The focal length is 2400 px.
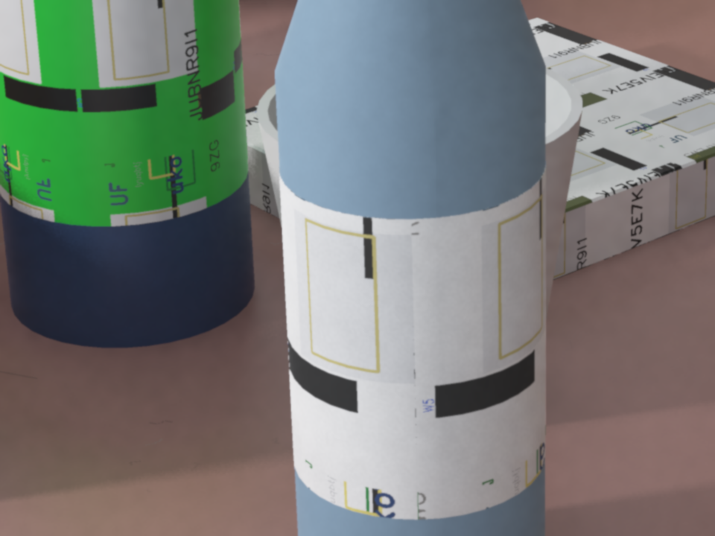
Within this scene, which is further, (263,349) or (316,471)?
(263,349)

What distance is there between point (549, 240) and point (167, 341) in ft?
0.437

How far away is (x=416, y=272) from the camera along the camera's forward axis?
519mm

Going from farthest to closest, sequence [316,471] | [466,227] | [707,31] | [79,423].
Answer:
[707,31] > [79,423] > [316,471] > [466,227]

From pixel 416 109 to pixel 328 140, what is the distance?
2.1 centimetres

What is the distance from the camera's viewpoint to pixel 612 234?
757mm

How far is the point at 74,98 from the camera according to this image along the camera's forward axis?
2.237 feet

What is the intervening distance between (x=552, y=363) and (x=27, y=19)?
0.180m

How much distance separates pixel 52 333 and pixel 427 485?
0.210m

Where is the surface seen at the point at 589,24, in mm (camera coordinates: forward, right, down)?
(957, 92, -97)

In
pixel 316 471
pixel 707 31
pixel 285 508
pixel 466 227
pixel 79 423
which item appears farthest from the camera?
pixel 707 31

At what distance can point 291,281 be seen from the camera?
21.33 inches

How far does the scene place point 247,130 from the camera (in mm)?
807

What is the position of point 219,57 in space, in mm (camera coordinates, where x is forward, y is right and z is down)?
(696, -40, -61)

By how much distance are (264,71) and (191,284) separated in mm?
223

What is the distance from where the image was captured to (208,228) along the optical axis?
71.1 cm

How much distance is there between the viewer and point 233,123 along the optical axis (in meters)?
0.710

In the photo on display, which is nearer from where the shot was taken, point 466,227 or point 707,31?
point 466,227

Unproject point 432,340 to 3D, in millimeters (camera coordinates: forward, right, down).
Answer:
(527, 16, 16)

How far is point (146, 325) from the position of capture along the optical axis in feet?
2.339

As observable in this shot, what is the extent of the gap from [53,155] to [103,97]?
0.082 feet

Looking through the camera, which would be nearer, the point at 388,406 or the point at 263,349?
the point at 388,406

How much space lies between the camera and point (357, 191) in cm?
51.4
